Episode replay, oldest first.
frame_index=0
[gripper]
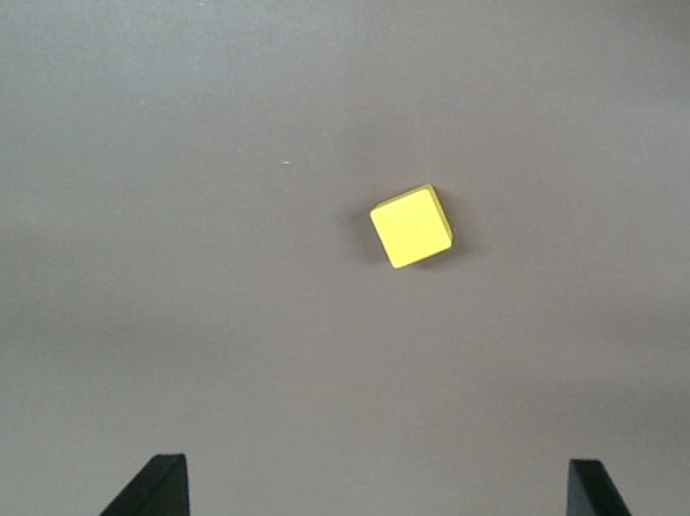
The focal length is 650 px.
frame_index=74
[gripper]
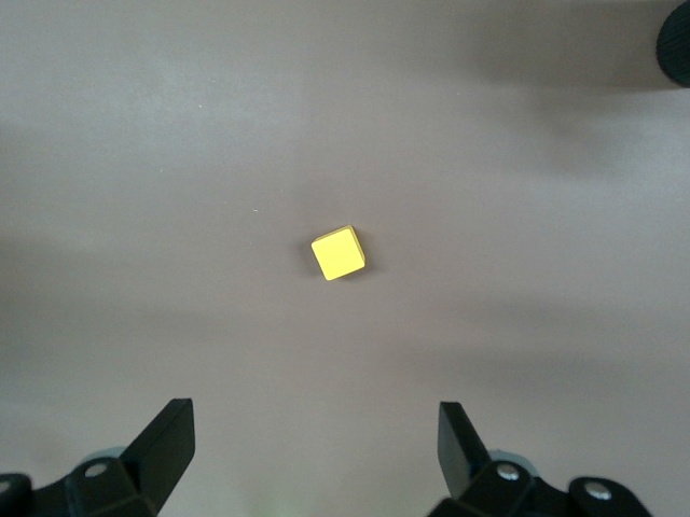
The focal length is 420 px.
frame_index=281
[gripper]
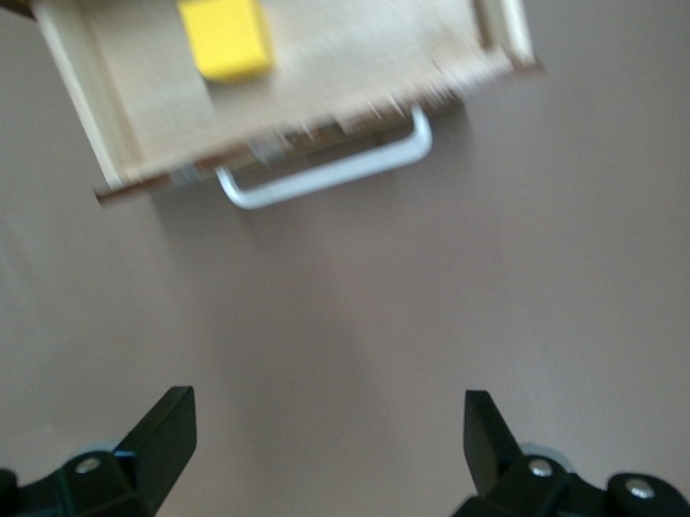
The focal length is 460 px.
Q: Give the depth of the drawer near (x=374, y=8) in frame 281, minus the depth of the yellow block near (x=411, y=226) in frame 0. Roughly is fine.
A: -136mm
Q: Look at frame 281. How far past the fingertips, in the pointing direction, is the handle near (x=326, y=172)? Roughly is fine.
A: 228mm
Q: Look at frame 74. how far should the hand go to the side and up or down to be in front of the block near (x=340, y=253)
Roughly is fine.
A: 5mm to the right and 29mm up
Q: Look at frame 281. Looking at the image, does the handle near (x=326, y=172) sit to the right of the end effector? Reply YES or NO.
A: NO
